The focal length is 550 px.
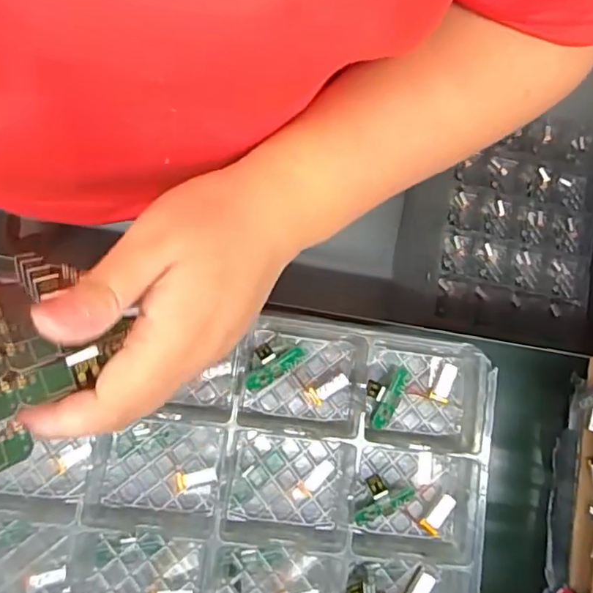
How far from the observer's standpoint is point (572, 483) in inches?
19.50

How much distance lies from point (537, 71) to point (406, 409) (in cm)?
26.1

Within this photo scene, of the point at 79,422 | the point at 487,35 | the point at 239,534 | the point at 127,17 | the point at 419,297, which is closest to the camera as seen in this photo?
the point at 127,17

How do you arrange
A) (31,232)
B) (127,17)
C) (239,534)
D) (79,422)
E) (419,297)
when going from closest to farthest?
1. (127,17)
2. (79,422)
3. (239,534)
4. (419,297)
5. (31,232)

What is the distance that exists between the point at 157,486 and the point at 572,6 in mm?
390

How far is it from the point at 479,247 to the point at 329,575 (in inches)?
31.03

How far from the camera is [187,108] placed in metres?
0.199

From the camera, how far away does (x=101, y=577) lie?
40.2cm

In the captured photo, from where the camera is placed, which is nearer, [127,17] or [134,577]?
[127,17]

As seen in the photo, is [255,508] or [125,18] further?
[255,508]

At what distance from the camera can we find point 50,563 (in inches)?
15.78

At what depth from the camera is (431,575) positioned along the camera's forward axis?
0.408 meters

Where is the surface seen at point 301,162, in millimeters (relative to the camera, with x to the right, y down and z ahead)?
(2, -59, 238)

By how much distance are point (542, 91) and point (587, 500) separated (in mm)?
360

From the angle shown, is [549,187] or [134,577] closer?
[134,577]

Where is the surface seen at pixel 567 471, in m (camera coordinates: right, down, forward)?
(0.246, 0.158, 0.502)

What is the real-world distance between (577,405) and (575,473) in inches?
2.35

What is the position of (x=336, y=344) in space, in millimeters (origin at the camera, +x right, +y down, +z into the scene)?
(32, 36, 430)

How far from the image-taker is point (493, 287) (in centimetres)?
105.5

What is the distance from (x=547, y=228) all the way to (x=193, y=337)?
3.414 feet

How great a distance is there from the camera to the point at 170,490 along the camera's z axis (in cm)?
41.2

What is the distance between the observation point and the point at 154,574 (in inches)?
16.00

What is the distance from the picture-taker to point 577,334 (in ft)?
3.452
